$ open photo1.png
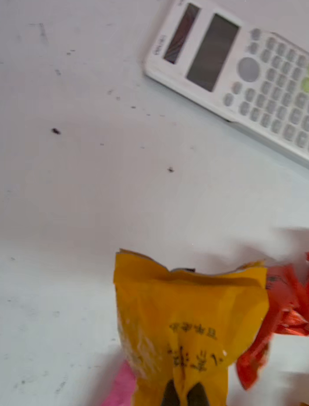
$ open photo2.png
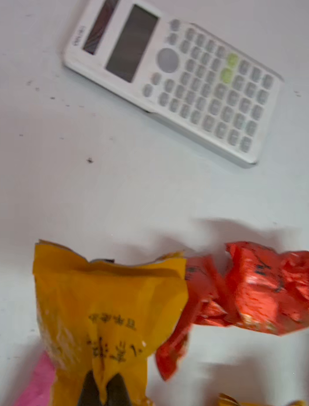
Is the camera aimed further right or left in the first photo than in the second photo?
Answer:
left
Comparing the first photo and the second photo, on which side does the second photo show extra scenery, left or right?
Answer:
right
